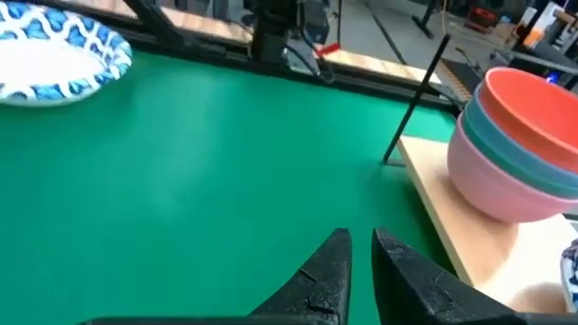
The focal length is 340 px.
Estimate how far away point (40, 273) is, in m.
0.236
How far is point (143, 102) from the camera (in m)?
0.404
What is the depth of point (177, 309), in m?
0.247
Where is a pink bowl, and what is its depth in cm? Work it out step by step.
Pixel: (498, 194)
Edges: (448, 148), (554, 214)
Size in pixels = √((554 - 448)² + (214 - 148)²) = 125 px
Actual size ≈ 11.7 cm
Distance = focal length · actual size / size in pixels = 340 · 11.7 / 125 = 31.8 cm
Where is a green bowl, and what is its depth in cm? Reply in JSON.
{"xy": [563, 191], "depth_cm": 29.3}
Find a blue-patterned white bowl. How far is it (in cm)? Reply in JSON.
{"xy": [64, 53], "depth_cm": 41.2}
